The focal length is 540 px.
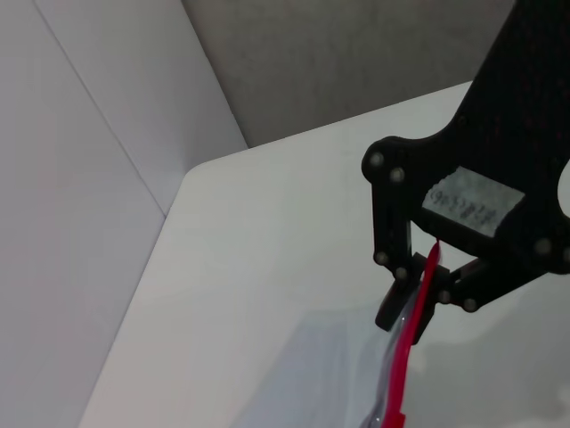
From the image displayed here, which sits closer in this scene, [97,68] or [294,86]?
[97,68]

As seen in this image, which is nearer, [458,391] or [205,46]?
[458,391]

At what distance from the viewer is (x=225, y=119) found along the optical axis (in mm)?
928

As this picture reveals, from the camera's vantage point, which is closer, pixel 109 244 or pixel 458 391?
pixel 458 391

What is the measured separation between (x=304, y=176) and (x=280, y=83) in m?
0.35

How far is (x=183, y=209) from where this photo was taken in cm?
66.9

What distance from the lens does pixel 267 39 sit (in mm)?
860

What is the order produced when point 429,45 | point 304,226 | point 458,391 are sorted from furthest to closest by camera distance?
1. point 429,45
2. point 304,226
3. point 458,391

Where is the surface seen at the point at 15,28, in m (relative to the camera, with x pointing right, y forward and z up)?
(-0.231, 0.480, 0.165)

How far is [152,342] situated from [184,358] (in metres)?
0.05

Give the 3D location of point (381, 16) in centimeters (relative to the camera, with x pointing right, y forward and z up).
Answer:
(15.2, 80.8, 29.6)

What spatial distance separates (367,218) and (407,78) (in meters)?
0.43

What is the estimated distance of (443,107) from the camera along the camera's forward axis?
0.61m

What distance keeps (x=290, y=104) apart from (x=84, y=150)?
0.46m

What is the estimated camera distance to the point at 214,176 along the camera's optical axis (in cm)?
70.1

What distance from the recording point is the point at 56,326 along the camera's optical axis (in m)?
0.47

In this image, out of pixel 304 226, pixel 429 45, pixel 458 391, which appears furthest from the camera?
pixel 429 45

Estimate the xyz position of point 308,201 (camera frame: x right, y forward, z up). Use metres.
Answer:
(0.031, 0.570, 0.015)

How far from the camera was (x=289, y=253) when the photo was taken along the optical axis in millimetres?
517

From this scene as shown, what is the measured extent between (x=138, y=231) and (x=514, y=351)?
16.10 inches

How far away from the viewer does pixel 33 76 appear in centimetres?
49.2

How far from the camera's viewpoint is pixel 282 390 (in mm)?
402

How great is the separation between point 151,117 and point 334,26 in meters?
0.33
